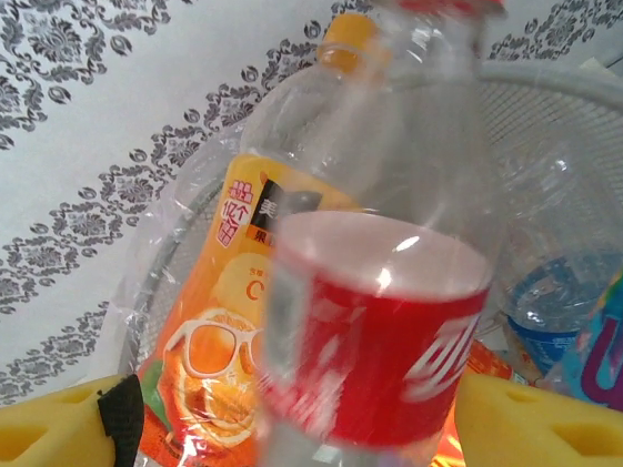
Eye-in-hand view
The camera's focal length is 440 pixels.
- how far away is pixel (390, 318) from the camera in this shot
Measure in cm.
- Depth: 10 centimeters.
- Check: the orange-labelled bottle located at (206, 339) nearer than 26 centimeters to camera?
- yes
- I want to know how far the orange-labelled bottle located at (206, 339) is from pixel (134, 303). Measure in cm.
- That's roughly 7 centimeters.
